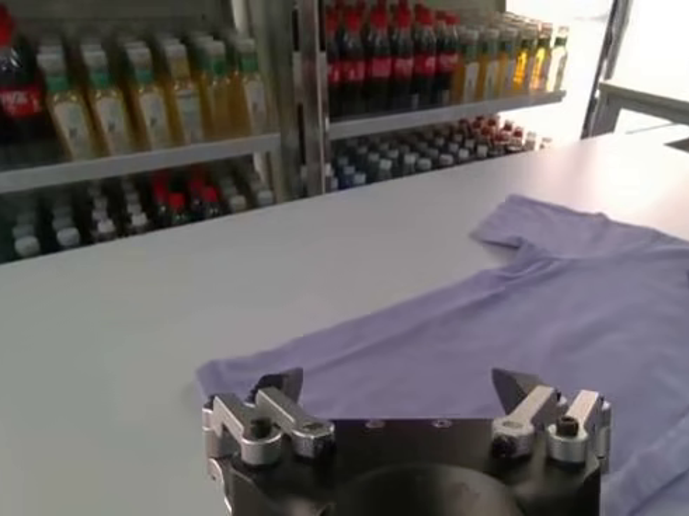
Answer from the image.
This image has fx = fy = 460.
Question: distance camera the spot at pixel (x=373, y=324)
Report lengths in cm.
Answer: 41.0 centimetres

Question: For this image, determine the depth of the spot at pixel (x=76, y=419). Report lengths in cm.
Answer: 33.0 centimetres

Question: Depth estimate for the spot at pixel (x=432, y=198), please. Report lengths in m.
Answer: 0.637 metres

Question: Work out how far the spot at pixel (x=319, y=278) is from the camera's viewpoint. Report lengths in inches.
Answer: 18.7 inches

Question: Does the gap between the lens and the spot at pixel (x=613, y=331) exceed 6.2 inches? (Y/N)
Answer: Y

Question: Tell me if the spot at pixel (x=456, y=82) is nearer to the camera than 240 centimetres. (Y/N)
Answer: Y

